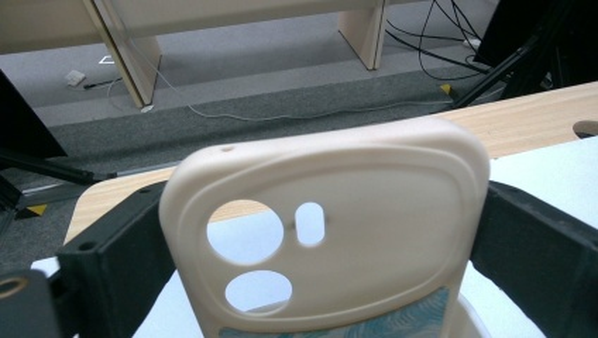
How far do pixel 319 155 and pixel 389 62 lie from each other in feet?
5.936

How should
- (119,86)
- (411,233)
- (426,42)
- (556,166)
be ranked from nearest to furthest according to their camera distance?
(411,233)
(556,166)
(119,86)
(426,42)

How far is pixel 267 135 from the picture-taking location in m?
1.361

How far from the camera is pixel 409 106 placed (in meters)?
1.438

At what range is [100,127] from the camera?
1.444 m

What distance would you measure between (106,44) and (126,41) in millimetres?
86

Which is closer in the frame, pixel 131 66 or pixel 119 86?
pixel 131 66

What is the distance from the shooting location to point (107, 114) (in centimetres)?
150.9

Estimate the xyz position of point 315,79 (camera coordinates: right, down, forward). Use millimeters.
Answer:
(90, -479, 1629)

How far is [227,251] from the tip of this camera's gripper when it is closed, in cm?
14.6

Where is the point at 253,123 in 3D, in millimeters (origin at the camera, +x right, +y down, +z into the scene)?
(-209, -215, 1420)

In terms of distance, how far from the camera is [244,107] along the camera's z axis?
1.498 meters

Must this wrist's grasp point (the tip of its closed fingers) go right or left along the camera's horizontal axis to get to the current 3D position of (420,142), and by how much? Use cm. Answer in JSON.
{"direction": "right", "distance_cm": 1.9}

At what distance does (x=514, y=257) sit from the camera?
7.6 centimetres

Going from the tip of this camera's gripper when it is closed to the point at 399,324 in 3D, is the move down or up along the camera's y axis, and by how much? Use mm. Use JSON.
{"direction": "down", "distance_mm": 41}

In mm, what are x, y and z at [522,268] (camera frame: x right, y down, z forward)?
(54, 24, 74)

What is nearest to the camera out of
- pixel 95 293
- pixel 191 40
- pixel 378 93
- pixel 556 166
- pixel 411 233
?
pixel 95 293

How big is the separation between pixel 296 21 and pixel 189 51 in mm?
762

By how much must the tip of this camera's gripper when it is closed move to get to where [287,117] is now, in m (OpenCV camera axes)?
(-0.063, -0.250, 1.319)

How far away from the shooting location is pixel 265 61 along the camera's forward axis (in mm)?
1786

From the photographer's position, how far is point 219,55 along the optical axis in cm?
185.8

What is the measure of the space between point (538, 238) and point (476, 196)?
0.016m

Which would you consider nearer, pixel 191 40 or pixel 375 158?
pixel 375 158

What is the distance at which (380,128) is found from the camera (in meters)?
0.073

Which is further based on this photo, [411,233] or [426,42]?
[426,42]

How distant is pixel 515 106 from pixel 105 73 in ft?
6.683

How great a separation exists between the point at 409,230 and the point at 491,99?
1.616 meters
